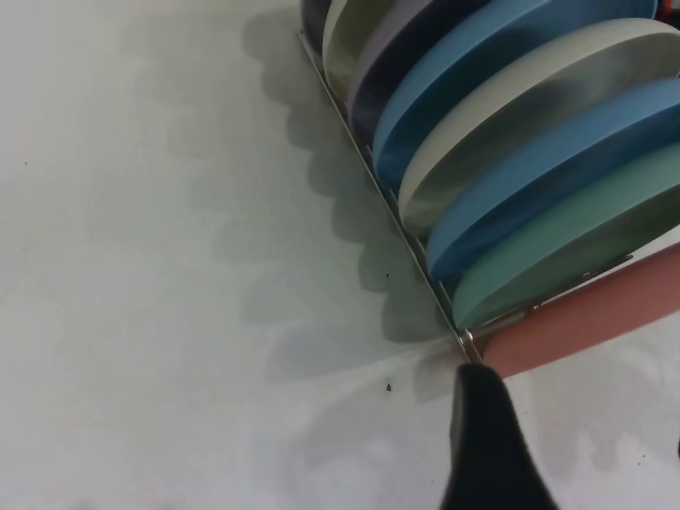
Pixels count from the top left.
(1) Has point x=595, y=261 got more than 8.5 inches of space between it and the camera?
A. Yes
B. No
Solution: A.
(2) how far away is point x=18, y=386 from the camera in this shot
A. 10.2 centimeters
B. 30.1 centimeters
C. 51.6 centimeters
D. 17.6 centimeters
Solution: B.
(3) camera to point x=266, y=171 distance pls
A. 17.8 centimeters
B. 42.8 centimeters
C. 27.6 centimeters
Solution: B.
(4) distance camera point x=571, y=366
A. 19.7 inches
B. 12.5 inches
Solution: A.
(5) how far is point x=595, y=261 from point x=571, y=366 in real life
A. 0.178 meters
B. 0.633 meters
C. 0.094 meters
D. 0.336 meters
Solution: A.
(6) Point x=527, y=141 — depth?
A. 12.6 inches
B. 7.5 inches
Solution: A.
